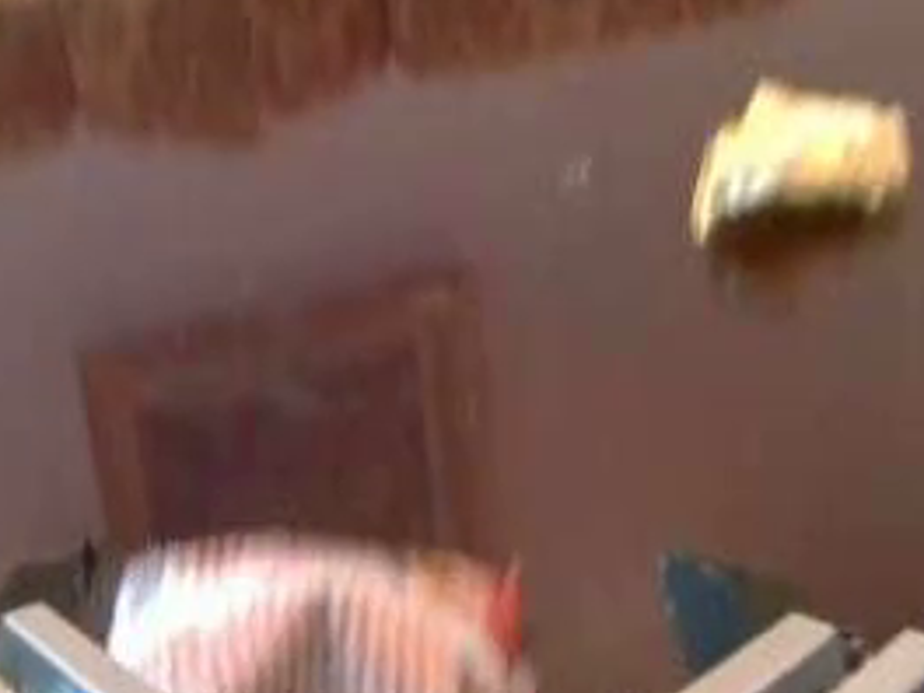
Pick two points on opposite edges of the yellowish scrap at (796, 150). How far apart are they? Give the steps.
Real size ≈ 7.6 cm
Opposite edges: (701, 168), (904, 131)
Apparent size = √((904 - 701)² + (168 - 131)²) = 206 px
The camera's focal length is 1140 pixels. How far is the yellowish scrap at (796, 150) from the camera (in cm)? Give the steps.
Distance from the camera = focal length · real size / apparent size = 1140 · 7.6 / 206 = 42.1 cm
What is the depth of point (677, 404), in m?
0.33
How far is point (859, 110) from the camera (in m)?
0.46
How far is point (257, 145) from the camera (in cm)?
54.0
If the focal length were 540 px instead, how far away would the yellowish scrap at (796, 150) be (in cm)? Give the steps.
Distance from the camera = focal length · real size / apparent size = 540 · 7.6 / 206 = 19.9 cm
